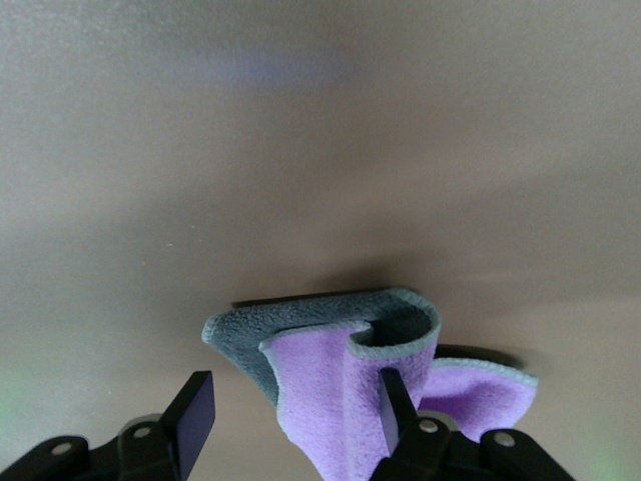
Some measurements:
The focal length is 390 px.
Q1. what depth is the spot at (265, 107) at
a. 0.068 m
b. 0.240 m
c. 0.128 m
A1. c

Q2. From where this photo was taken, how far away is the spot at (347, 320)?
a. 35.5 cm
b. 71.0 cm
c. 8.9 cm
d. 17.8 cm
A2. d

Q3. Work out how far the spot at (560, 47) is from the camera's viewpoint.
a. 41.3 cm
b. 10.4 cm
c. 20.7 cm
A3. b

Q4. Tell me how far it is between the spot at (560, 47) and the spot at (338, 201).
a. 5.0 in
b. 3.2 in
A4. b

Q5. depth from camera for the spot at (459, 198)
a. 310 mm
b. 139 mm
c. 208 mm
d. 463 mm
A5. b

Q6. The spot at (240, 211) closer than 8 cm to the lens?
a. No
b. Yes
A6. a

